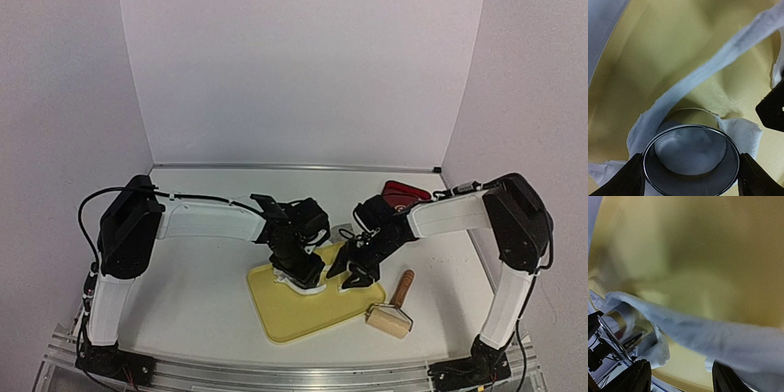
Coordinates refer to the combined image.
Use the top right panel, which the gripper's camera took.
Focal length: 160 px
<question>Which way in the onboard image, up or down, gets the tool pointing at the yellow tray at [673, 19]?</question>
<answer>up</answer>
<question>Tell me the gap between the fingertips and the dumpling wrapper at [688, 150].</question>
<answer>0.017 m</answer>
<question>Where does the yellow tray at [673, 19] sit laterally compared with the fingertips?</question>
<answer>0.015 m left</answer>
<question>Would the yellow tray at [673, 19] remain out ahead of the end effector after it moves 0.02 m forward?</question>
<answer>yep</answer>
